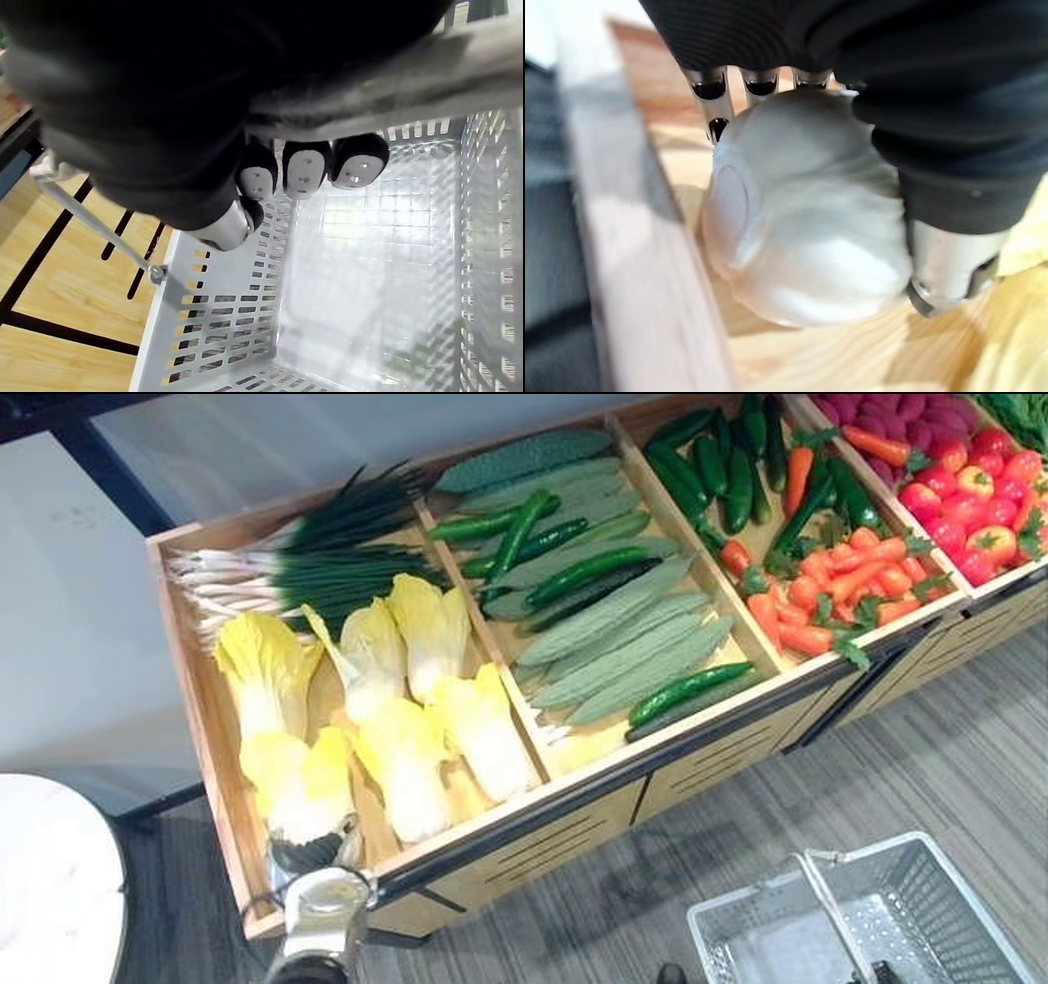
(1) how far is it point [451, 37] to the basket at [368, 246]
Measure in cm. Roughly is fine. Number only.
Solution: 28
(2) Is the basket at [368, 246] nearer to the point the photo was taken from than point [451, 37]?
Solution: no
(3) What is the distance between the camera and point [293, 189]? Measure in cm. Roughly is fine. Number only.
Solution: 11
